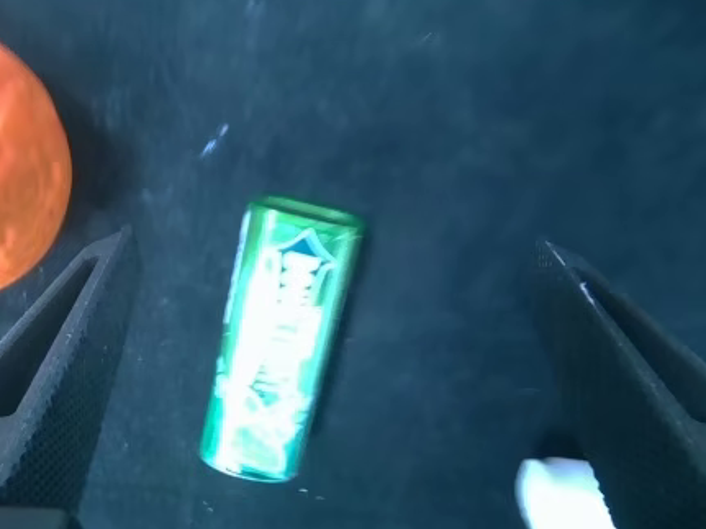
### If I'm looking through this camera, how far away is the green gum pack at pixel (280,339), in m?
Roughly 0.142 m.

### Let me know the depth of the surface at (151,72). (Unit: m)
Approximately 0.135 m.

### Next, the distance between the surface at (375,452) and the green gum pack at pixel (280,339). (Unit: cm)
Around 5.6 cm, point to point.

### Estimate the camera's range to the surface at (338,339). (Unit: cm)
It's roughly 15.9 cm from the lens.

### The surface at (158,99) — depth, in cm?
Roughly 13.7 cm from the viewpoint.

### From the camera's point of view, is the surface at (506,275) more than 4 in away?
Yep

